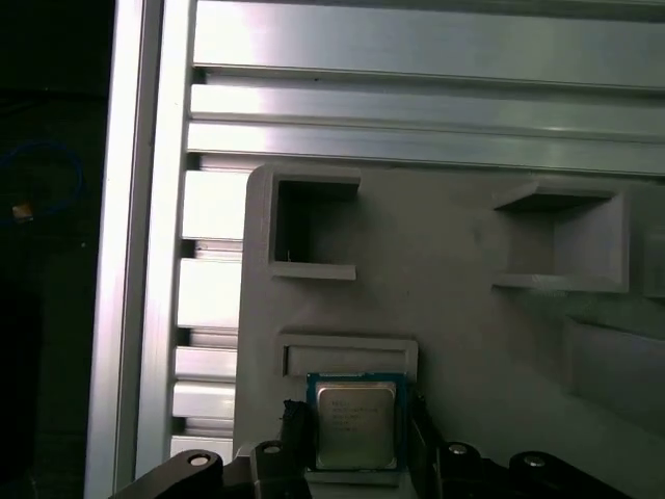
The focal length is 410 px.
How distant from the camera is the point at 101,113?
105.9cm

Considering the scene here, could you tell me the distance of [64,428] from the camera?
1021 millimetres

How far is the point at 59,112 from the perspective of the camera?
3.479 feet

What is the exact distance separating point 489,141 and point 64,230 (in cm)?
114.6

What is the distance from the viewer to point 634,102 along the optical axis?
0.620ft

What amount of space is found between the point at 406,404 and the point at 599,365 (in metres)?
0.077

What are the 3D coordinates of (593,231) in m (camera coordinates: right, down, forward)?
(0.096, -0.009, 0.150)

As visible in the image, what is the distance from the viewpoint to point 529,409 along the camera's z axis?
0.176 meters

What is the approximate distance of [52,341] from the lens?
103.0 centimetres

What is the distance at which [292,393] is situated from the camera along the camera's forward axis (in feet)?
0.573

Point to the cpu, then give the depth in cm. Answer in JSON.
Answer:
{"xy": [355, 424], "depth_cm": 14.8}

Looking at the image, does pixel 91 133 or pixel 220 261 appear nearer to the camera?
pixel 220 261

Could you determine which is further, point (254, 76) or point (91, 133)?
point (91, 133)

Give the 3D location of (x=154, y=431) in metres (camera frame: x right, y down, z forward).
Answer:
(-0.081, 0.080, 0.184)

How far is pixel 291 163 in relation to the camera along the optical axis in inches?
7.42

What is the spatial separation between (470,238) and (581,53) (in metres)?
0.103

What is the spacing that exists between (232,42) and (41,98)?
1.141 metres
